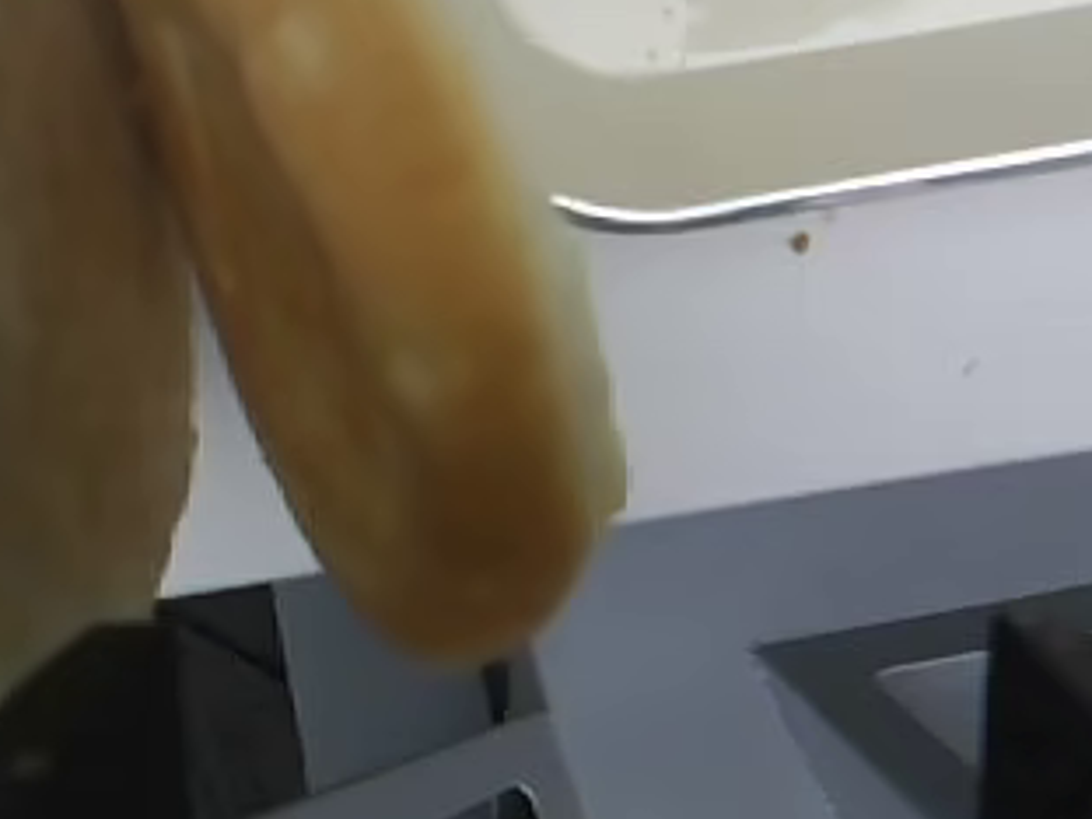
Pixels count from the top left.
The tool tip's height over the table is 118 millimetres.
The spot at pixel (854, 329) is 0 millimetres above the table.
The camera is 209 millimetres above the table.
